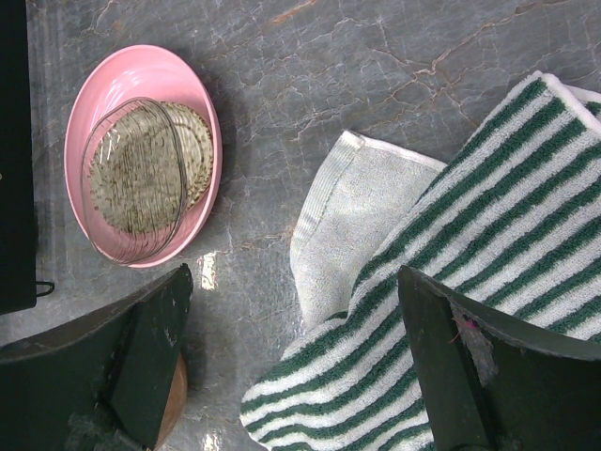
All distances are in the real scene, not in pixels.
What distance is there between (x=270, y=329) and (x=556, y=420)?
0.262m

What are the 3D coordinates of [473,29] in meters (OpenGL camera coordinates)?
(0.111, 0.125, -0.231)

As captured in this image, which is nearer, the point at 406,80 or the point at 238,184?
the point at 406,80

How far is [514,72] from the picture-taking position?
22.2 centimetres

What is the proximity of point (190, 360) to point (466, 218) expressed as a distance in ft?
0.913

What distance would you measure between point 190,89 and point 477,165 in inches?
9.44

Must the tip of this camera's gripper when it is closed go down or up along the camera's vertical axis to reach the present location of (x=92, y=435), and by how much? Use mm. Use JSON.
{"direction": "down", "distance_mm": 25}

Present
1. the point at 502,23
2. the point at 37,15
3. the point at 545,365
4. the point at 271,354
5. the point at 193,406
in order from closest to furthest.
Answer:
the point at 545,365
the point at 502,23
the point at 271,354
the point at 193,406
the point at 37,15

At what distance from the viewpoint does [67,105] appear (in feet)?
1.361

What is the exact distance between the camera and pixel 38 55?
43.4cm

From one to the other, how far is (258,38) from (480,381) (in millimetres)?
297

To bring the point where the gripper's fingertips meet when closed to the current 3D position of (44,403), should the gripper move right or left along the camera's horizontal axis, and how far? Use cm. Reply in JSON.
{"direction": "left", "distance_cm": 4.3}

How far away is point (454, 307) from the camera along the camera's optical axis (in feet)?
0.327

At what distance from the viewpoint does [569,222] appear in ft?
0.664

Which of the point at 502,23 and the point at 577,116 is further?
the point at 502,23

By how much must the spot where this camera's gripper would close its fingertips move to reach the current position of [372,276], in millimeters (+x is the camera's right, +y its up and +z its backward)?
(48, -11, -82)

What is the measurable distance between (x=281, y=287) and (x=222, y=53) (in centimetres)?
20.7

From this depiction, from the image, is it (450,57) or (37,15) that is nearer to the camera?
(450,57)

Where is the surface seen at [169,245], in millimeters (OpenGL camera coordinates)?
(-114, -17, -322)

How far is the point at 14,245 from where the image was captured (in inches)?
15.59

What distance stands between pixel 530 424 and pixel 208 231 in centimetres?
29.5

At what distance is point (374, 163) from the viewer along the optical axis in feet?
0.840

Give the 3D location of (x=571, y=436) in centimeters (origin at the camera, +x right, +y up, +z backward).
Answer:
(4.5, -3.5, -6.1)

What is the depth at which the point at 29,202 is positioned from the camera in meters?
0.410

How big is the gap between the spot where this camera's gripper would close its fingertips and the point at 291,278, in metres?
0.150

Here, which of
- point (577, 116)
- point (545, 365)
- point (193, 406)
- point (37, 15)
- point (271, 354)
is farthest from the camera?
point (37, 15)

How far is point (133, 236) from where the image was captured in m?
0.354
